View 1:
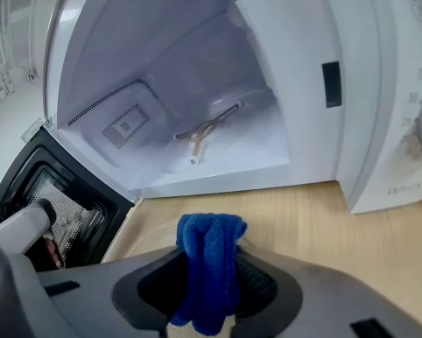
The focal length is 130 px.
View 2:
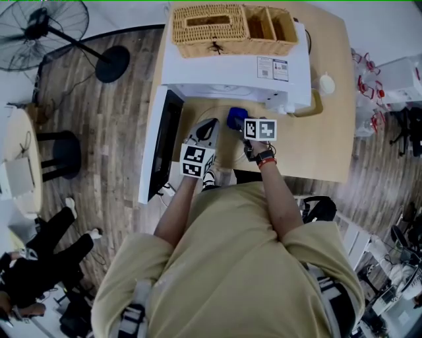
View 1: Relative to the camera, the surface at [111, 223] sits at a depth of 21.4 cm.
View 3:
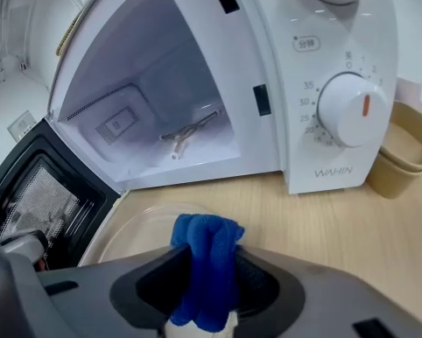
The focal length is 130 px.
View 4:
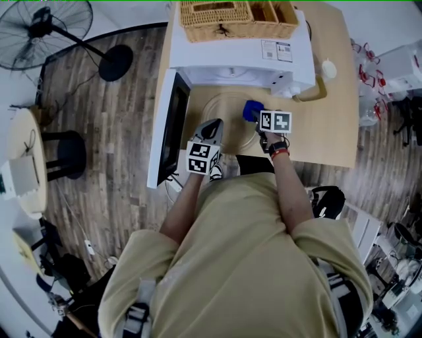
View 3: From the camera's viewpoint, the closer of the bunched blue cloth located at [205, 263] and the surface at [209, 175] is the bunched blue cloth located at [205, 263].
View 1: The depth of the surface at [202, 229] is 9.5 cm.
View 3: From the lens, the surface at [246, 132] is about 12.3 cm away.
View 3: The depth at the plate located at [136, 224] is 19.8 cm.
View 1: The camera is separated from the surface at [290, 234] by 10.0 cm.
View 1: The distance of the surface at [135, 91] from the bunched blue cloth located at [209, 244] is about 39.2 cm.
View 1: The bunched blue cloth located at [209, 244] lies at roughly 9.1 cm from the camera.
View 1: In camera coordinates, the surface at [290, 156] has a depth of 9.3 cm.
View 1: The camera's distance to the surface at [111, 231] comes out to 21.1 cm.
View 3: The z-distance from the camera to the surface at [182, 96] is 37.2 cm.
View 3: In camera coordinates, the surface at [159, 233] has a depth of 16.7 cm.
